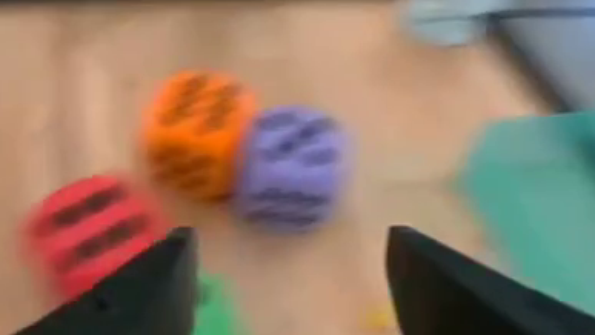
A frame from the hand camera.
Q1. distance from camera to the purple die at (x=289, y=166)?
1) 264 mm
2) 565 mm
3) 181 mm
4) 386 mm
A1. 4)

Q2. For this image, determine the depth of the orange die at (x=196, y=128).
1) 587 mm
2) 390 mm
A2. 2)

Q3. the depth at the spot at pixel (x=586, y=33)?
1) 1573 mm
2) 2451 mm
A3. 2)

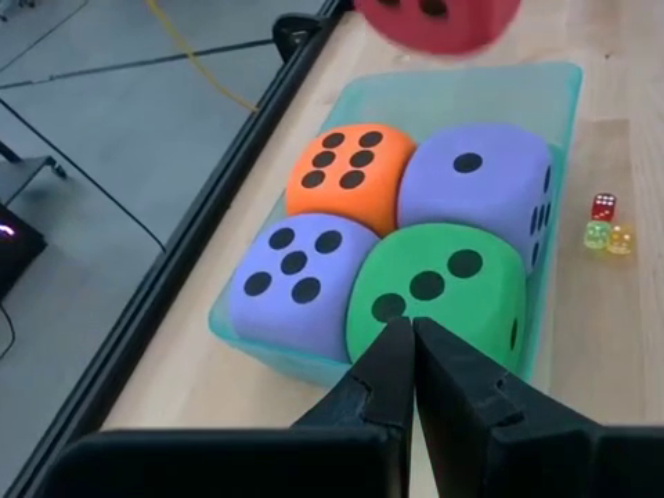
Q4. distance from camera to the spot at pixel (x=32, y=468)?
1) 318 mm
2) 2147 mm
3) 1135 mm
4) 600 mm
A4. 1)

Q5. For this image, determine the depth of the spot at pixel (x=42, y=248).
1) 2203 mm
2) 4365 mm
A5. 1)

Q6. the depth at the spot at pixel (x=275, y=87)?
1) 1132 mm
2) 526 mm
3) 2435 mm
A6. 2)

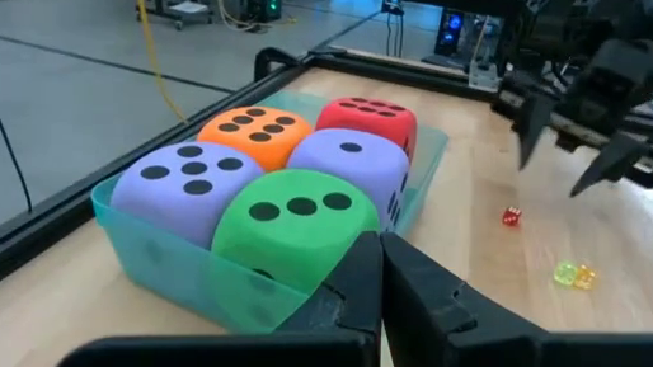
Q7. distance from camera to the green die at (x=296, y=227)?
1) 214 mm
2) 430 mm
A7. 1)

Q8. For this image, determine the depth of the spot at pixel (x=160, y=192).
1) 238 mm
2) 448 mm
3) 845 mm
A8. 1)

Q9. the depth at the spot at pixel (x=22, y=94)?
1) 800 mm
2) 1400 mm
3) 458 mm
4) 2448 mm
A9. 4)

